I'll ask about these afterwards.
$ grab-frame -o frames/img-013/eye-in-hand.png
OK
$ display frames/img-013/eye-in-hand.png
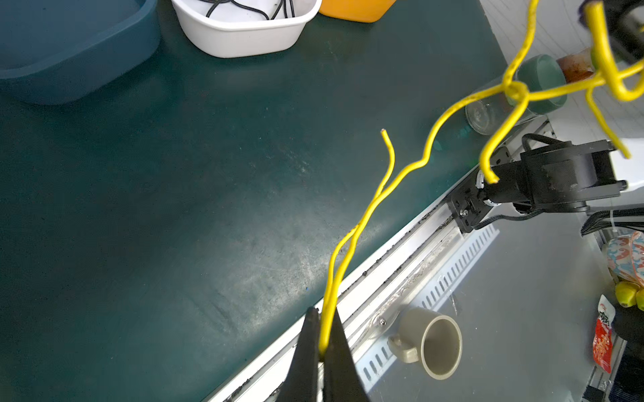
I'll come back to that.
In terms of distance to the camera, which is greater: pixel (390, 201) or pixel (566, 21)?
pixel (566, 21)
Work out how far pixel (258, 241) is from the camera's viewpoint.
10.3 inches
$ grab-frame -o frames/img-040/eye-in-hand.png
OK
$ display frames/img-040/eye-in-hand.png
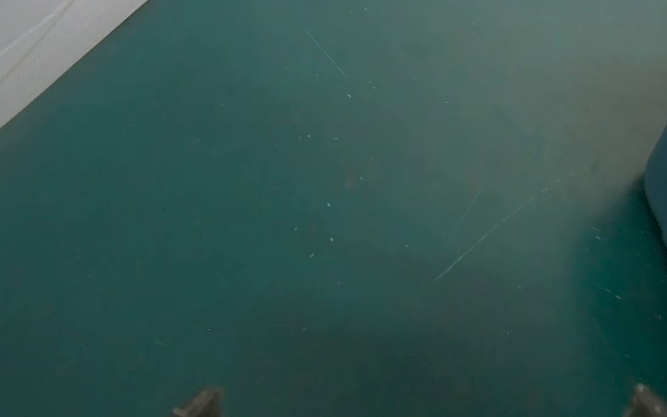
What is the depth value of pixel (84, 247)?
8.3 inches
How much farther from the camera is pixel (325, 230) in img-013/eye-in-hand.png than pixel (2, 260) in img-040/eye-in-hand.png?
3.2 inches
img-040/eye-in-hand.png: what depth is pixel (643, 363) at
5.6 inches
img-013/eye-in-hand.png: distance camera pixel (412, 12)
16.0 inches
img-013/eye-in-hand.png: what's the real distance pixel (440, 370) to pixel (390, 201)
8.1 inches
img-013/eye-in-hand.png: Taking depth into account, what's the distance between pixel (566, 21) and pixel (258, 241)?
27.8 inches
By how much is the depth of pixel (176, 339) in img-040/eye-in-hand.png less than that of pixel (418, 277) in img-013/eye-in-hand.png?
6.1 inches
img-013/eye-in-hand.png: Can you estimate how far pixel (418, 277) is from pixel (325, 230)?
6.4 inches
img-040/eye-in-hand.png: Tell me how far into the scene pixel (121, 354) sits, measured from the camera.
7.2 inches
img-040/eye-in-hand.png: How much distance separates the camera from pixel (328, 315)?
6.9 inches
